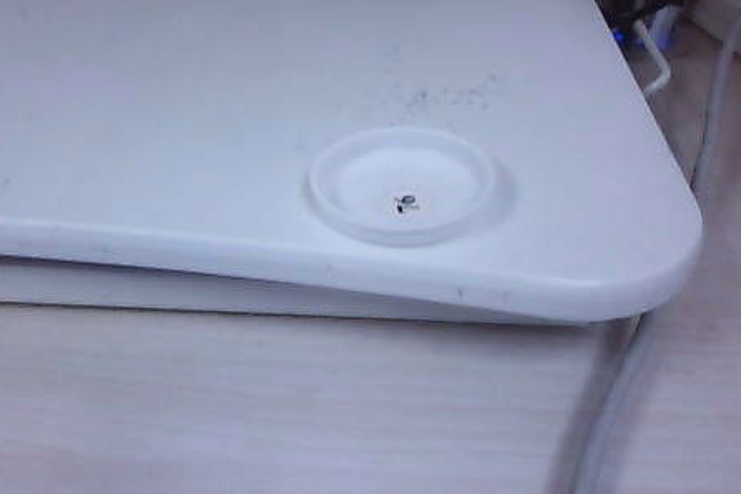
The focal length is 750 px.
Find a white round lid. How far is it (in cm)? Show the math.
Pixel: (404, 185)
Endpoints: (308, 188), (497, 188)
Size in pixels = 497 - 308 = 189 px
Actual size ≈ 6.9 cm
Depth = focal length × actual size / size in pixels = 750 × 6.9 / 189 = 27.4 cm
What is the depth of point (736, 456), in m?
0.26
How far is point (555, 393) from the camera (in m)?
0.28
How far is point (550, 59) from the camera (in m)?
0.37
